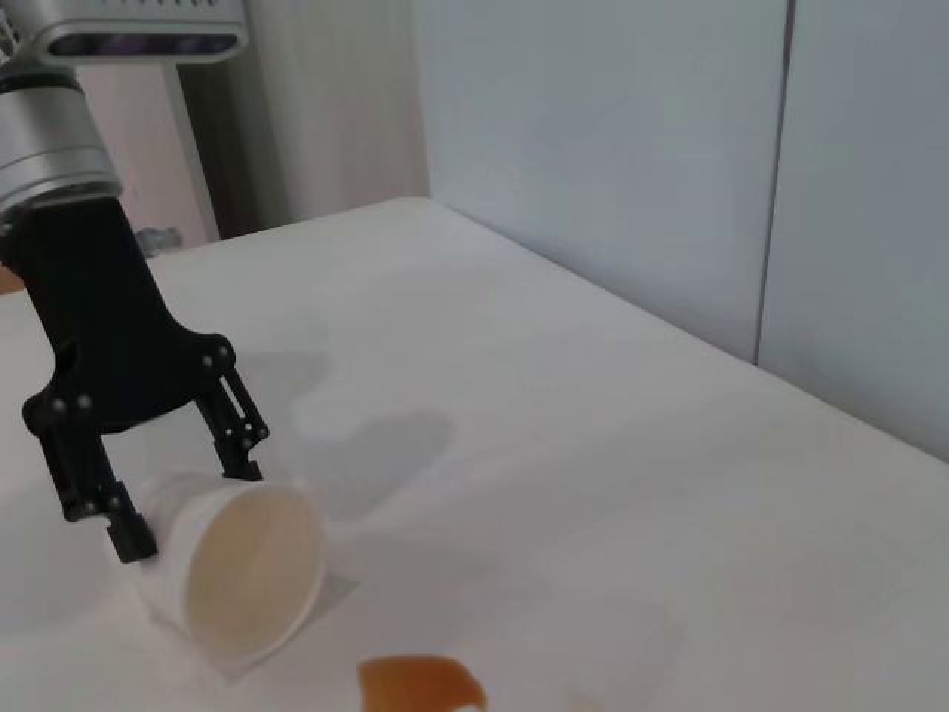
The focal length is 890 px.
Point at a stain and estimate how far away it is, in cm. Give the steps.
Pixel: (417, 686)
Endpoints: (361, 683), (478, 683)
Apparent size = 478 - 361 = 117 px
Real size ≈ 4.8 cm
Distance = focal length · real size / apparent size = 890 · 4.8 / 117 = 36.5 cm
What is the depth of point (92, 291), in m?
0.334
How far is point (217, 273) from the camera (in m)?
0.763
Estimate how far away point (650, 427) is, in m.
0.532
